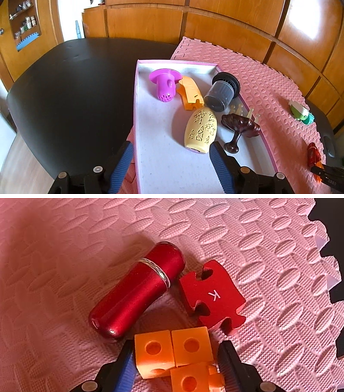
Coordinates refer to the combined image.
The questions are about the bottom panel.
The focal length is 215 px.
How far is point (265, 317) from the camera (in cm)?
13.6
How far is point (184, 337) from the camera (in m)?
0.107
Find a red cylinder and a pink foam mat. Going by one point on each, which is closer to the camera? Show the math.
Red cylinder: pixel (138, 295), depth: about 11.8 cm
Pink foam mat: pixel (61, 226), depth: about 17.5 cm
Comparison: 11.8 < 17.5
Answer: red cylinder
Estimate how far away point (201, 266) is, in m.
0.155
